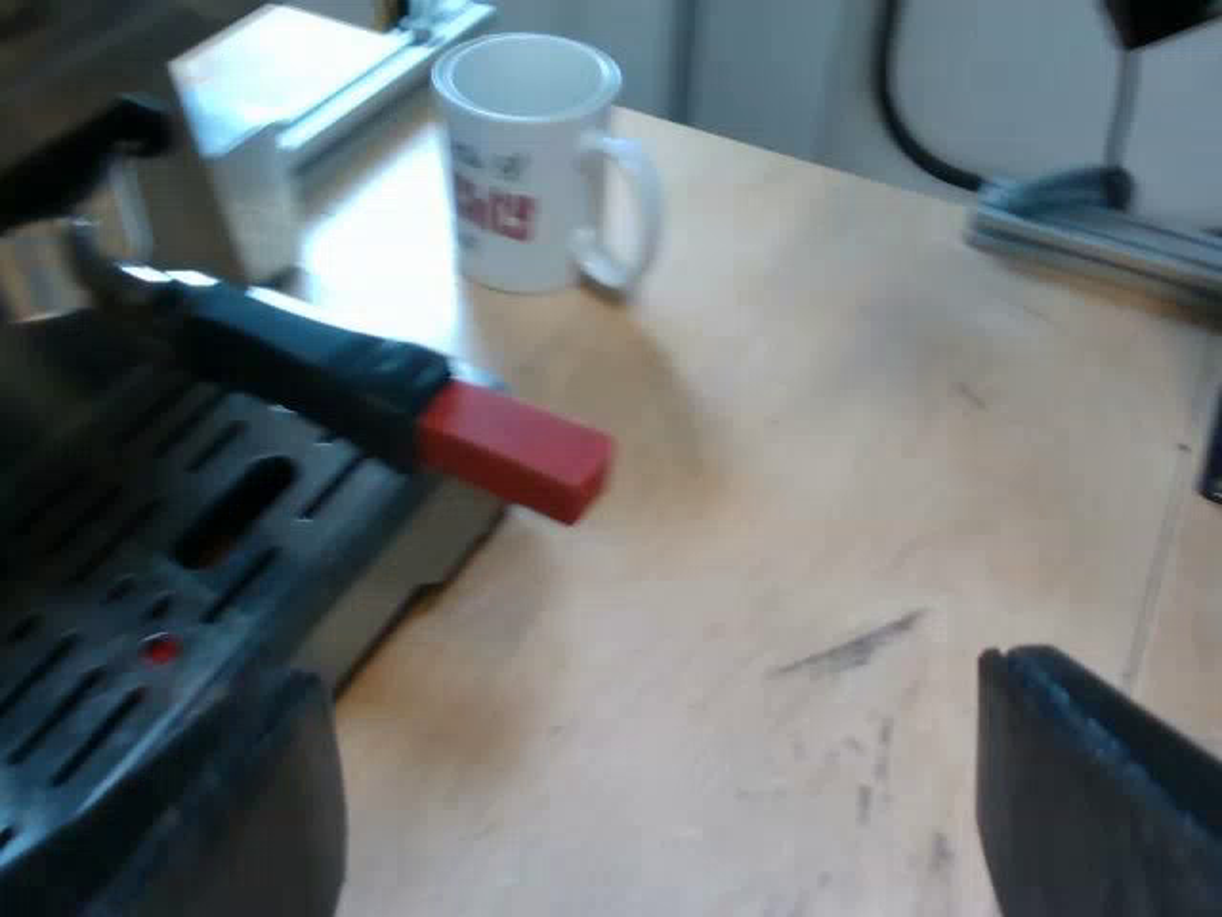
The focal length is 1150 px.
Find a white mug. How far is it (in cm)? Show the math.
Position in the image: (524, 100)
Edges: (451, 179), (641, 151)
Apparent span = sqrt((641 - 451)^2 + (179 - 151)^2) = 192 px
True span: about 9.2 cm
Depth = focal length * true span / apparent span = 1150 * 9.2 / 192 = 55.1 cm
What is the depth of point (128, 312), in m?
0.310
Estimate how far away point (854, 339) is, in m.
0.560
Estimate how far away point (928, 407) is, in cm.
52.8
